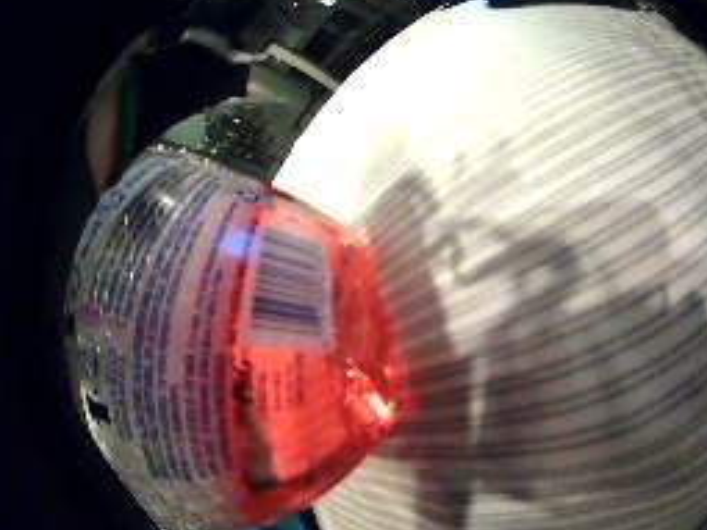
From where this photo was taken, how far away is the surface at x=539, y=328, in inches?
That's 1.5in.
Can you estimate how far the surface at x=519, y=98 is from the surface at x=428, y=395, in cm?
approx 11.7cm
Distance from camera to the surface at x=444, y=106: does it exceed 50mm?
yes
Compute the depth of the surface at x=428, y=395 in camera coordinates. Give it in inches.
Around 2.3in.
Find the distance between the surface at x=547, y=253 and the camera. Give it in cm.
Close to 4.2cm.
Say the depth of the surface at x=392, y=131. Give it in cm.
I'd estimate 12.2cm.
